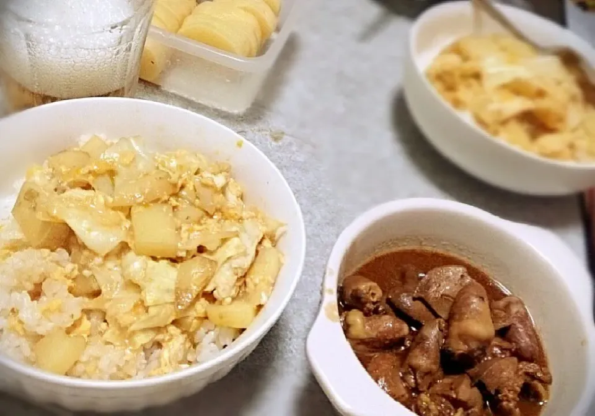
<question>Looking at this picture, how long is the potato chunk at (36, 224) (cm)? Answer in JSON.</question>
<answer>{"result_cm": 3.0}</answer>
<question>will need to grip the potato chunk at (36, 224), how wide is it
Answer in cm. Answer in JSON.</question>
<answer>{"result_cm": 1.8}</answer>
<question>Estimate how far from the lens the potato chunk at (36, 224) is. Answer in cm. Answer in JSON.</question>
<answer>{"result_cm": 43.0}</answer>
